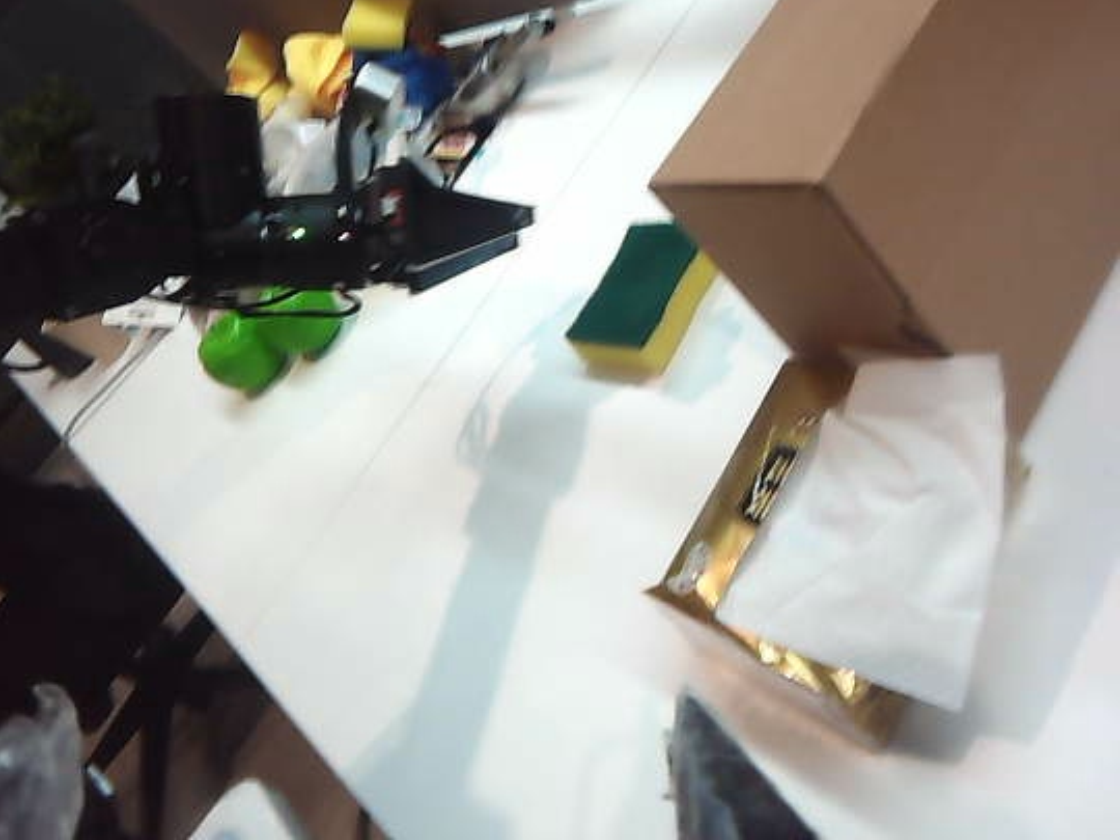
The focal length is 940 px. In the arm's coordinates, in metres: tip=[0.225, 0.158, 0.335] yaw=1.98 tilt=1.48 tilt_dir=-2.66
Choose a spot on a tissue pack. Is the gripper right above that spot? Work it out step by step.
Tissue pack: at (855, 706)
Spot straight below the gripper: below the image
Error right in the image: about -0.024 m
Error up in the image: about 0.137 m
Image right, in the arm's axes = (cos(yaw), sin(yaw)) = (cos(1.98), sin(1.98)) = (-0.398, 0.917)
Image up, in the arm's axes = (-sin(yaw), cos(yaw)) = (-0.917, -0.398)
Move = error right * image right + error up * image up = -0.024 * (-0.398, 0.917) + 0.137 * (-0.917, -0.398) = (-0.116, -0.077) m
Target = tip + move = (0.225, 0.158) + (-0.116, -0.077) = (0.109, 0.081) m
Distance to move = sqrt((-0.116)^2 + (-0.077)^2) = 0.139 m
Lined up (within 0.02 m)? 0.139 >= 0.02, so no
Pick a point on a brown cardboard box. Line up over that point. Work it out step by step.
Brown cardboard box: at (897, 171)
Spot straight below the gripper: below the image
Error right in the image: about 0.078 m
Error up in the image: about 0.254 m
Image right, in the arm's axes = (cos(yaw), sin(yaw)) = (cos(1.98), sin(1.98)) = (-0.398, 0.917)
Image up, in the arm's axes = (-sin(yaw), cos(yaw)) = (-0.917, -0.398)
Move = error right * image right + error up * image up = 0.078 * (-0.398, 0.917) + 0.254 * (-0.917, -0.398) = (-0.264, -0.030) m
Target = tip + move = (0.225, 0.158) + (-0.264, -0.030) = (-0.039, 0.128) m
Distance to move = sqrt((-0.264)^2 + (-0.030)^2) = 0.266 m
Lined up before the move (within 0.02 m)? 0.266 >= 0.02, so no
